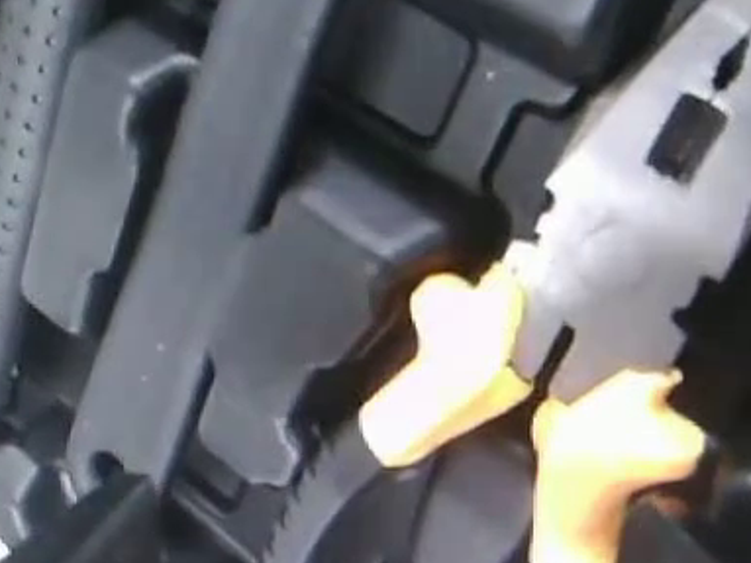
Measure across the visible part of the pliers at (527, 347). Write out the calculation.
True size ≈ 4.5 cm
Opposite edges: (419, 288), (705, 443)
Apparent size = √((705 - 419)² + (443 - 288)²) = 325 px
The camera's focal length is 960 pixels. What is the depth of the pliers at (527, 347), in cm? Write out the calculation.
Depth = focal length · true size / apparent size = 960 · 4.5 / 325 = 13.3 cm
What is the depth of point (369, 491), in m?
0.155
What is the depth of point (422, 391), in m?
0.142
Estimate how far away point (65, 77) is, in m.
0.171
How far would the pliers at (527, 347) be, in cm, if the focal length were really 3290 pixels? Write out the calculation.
Depth = focal length · true size / apparent size = 3290 · 4.5 / 325 = 45.6 cm
